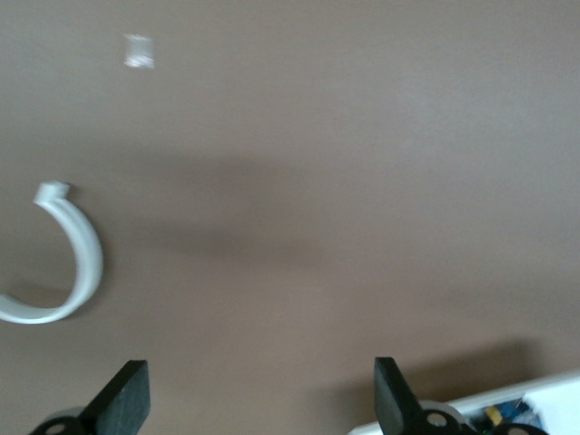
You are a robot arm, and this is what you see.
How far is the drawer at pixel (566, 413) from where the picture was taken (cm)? The drawer at pixel (566, 413) sits about 44.6 cm away.
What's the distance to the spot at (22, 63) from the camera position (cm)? The spot at (22, 63) sits about 39.6 cm away.
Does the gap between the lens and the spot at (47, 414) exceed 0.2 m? Yes
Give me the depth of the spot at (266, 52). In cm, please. It's about 38.1 cm away.
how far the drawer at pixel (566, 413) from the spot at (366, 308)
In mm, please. ~271 mm
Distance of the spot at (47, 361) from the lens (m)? Depth: 0.476 m.
